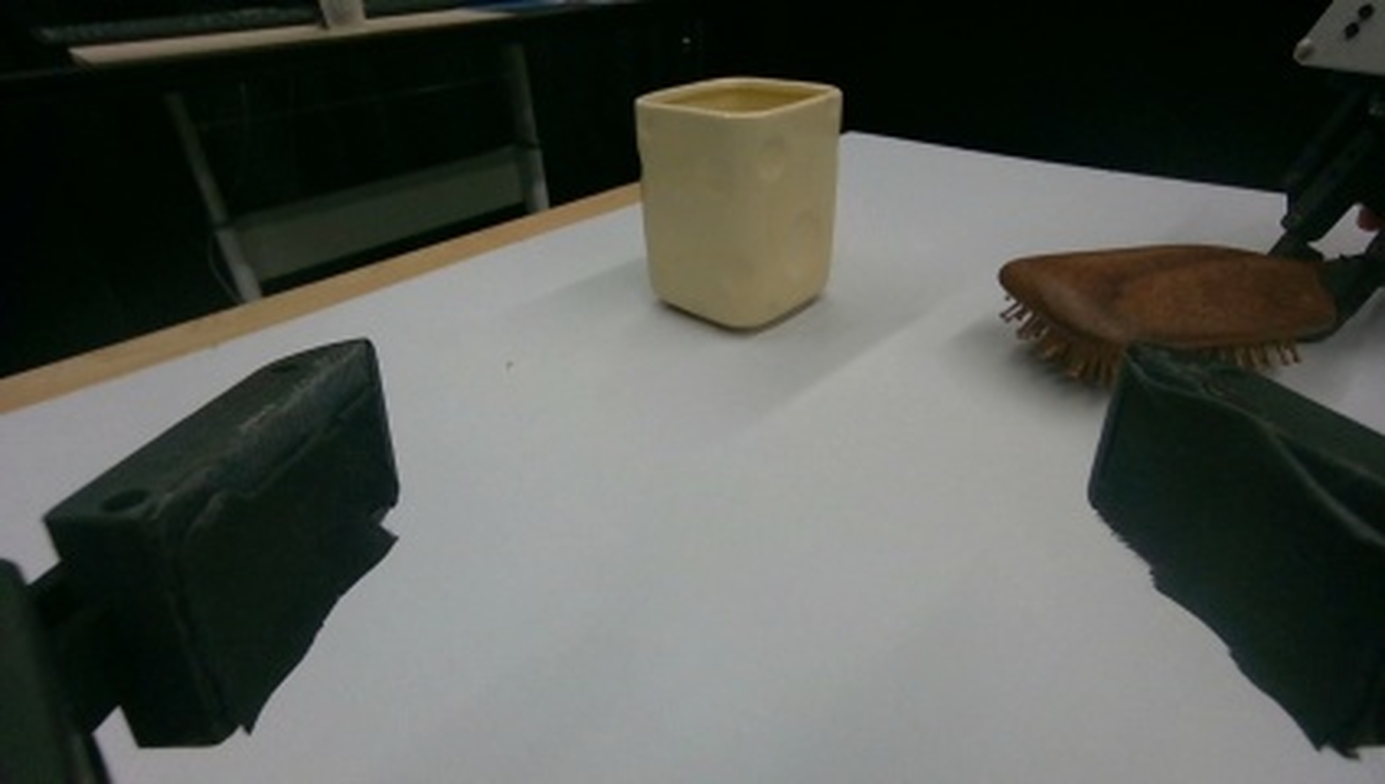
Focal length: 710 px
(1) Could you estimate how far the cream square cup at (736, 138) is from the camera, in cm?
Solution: It's 31.0 cm away.
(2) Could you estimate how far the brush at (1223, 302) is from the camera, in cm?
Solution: It's 30.4 cm away.
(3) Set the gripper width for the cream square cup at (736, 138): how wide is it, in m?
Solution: About 0.096 m.
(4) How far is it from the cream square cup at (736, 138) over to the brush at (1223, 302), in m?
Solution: The distance is about 0.222 m.
